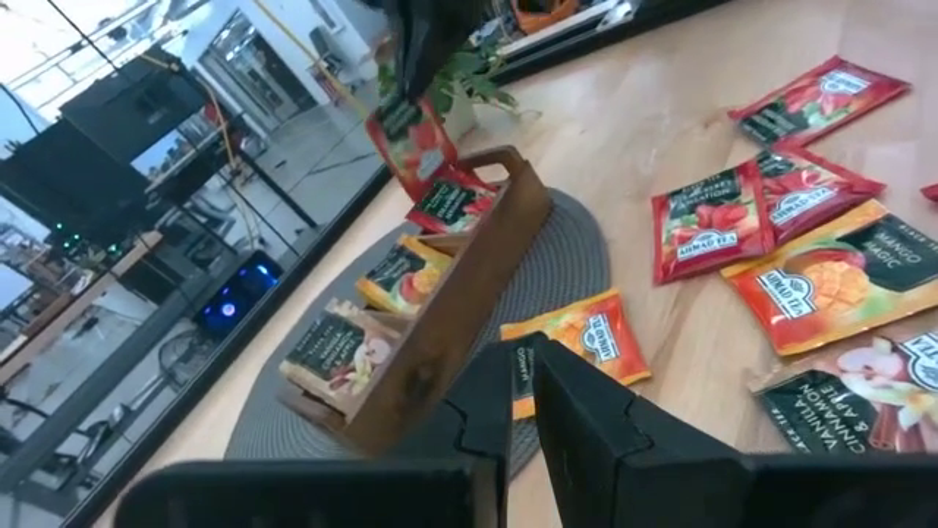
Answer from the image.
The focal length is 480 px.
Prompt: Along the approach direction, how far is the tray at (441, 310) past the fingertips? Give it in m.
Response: 0.187 meters

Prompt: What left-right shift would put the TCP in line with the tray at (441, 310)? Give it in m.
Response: Left by 0.031 meters

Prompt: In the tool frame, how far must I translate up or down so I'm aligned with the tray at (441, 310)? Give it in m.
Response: Down by 0.076 meters

